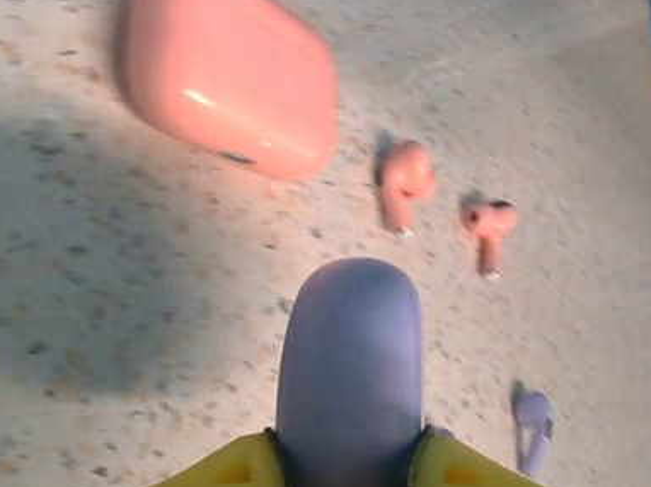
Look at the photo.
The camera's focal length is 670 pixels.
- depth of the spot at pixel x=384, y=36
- 0.243 m
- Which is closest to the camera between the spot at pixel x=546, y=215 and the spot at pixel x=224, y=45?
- the spot at pixel x=224, y=45
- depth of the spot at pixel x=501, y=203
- 0.265 m
